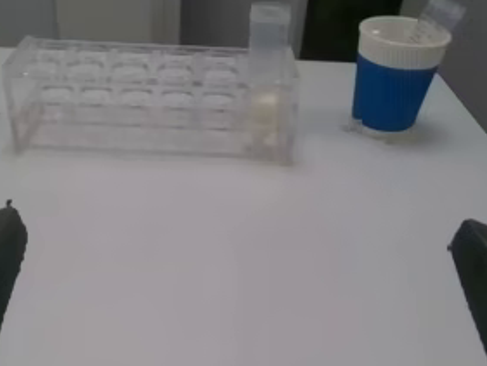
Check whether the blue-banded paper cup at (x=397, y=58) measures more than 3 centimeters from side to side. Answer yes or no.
Yes.
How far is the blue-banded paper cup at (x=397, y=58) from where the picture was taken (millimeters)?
Roughly 470 millimeters.
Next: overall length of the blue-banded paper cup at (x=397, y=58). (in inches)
Roughly 4.1 inches.
